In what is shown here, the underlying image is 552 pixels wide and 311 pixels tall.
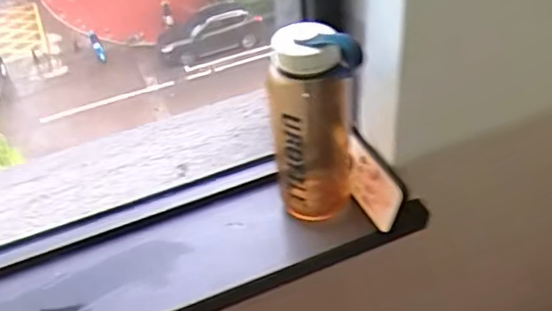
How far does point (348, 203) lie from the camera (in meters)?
0.758

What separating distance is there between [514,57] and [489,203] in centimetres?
36.5

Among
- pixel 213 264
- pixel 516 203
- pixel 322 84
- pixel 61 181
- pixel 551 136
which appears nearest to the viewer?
pixel 322 84

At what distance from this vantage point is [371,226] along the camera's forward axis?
2.440ft

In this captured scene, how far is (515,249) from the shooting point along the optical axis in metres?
1.183

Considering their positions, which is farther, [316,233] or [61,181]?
[61,181]

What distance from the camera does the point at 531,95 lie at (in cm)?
92.1

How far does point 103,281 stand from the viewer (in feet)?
2.329

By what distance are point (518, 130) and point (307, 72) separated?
0.536 m

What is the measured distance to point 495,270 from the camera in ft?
3.976

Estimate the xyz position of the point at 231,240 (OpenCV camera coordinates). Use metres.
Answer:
(-0.057, 0.110, 0.744)

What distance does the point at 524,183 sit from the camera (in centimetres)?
108.6

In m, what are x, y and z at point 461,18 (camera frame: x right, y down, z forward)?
(0.244, -0.181, 0.763)

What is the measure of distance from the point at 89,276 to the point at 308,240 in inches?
10.84

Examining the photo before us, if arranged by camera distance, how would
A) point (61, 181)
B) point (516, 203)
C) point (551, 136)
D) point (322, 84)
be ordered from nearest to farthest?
1. point (322, 84)
2. point (61, 181)
3. point (551, 136)
4. point (516, 203)

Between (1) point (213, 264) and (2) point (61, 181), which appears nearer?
(1) point (213, 264)

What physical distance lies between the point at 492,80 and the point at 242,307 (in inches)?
19.76

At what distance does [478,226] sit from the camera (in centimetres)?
115.7

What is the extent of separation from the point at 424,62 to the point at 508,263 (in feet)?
1.944

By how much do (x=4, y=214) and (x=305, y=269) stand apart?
0.443m

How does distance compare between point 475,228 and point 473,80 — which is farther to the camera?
point 475,228

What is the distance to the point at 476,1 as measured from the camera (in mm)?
737

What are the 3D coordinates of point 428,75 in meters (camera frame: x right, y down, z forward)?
(0.220, -0.116, 0.837)
